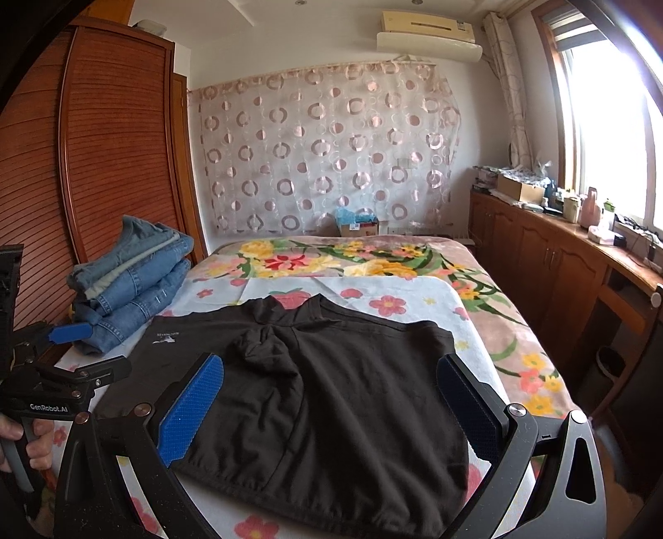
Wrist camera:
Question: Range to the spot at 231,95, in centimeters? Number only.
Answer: 166.2

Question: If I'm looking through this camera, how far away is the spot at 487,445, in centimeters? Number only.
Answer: 6.4

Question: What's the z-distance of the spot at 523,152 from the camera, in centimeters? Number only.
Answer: 132.6

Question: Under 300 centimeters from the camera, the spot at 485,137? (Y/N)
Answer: Y.

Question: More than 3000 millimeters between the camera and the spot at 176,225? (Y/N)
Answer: N.

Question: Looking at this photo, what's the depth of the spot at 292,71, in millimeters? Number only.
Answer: 1551

